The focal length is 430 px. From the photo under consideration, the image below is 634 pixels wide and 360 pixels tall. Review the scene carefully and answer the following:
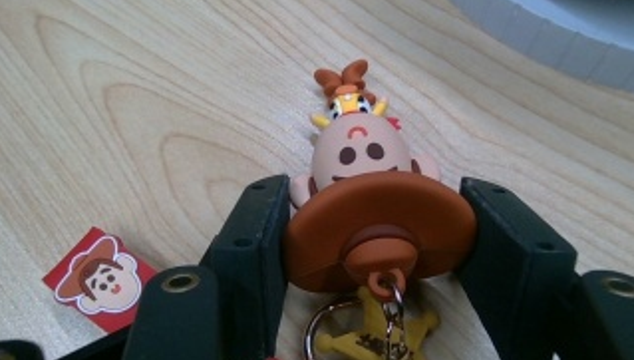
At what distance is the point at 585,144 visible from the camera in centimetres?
12.3

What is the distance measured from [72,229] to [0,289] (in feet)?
0.069

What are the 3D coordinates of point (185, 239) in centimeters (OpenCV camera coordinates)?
(-3.4, 1.6, 11.4)

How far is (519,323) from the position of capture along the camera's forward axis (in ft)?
0.234

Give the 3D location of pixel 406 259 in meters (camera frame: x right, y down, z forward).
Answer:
(0.016, 0.014, 0.077)

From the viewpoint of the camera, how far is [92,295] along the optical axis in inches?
3.75

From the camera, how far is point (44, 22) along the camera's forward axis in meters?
0.157

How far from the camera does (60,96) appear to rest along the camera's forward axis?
0.140 meters

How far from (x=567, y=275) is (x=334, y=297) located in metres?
0.053

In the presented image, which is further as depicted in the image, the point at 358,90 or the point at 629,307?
the point at 358,90

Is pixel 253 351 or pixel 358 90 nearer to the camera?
pixel 253 351

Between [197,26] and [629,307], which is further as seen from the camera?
[197,26]

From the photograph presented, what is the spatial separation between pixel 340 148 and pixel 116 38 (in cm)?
10.1

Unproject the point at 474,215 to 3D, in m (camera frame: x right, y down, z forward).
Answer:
(0.030, 0.007, 0.082)

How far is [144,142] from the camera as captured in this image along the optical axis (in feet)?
0.428

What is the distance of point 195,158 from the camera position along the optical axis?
0.127 metres

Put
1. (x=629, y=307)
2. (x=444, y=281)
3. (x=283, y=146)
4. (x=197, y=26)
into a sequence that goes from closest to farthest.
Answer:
(x=629, y=307)
(x=444, y=281)
(x=283, y=146)
(x=197, y=26)

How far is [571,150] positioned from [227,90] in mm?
105

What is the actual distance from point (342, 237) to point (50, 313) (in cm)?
7.8

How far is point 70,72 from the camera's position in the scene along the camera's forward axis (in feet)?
0.476

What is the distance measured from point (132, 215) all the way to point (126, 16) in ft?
0.259

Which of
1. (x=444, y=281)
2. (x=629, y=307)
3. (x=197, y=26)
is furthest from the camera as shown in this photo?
(x=197, y=26)

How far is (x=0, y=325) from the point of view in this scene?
0.106 m
